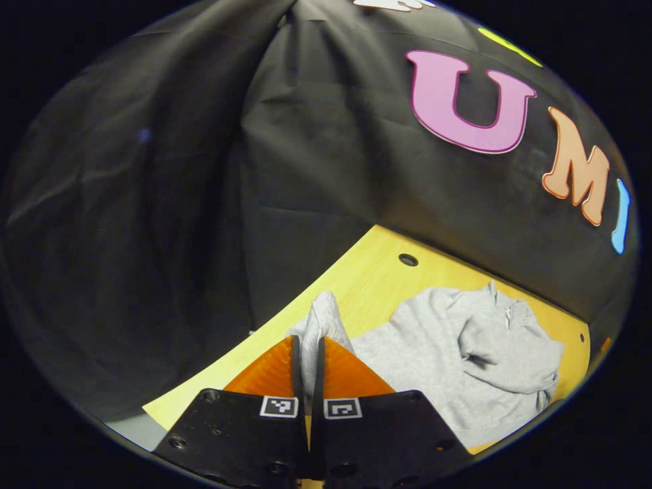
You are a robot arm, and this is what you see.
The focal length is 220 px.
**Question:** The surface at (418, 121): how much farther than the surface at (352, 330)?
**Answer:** The surface at (418, 121) is 10.6 cm farther back.

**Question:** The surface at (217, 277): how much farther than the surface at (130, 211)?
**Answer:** The surface at (217, 277) is 37.0 cm farther back.

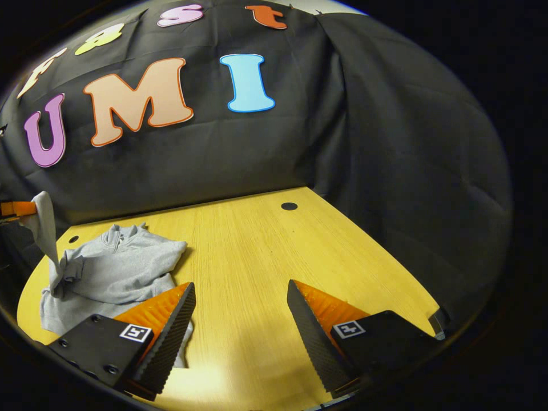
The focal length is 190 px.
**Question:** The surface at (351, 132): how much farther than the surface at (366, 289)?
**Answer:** The surface at (351, 132) is 46.3 cm farther back.

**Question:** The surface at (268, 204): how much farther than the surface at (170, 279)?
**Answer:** The surface at (268, 204) is 36.1 cm farther back.

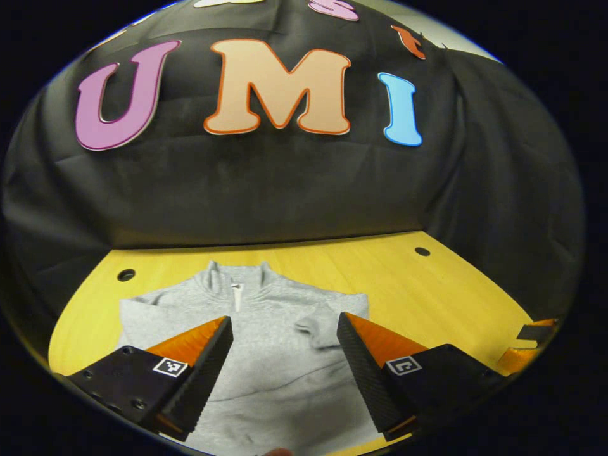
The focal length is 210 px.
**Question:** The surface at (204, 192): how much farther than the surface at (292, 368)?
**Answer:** The surface at (204, 192) is 20.9 cm farther back.

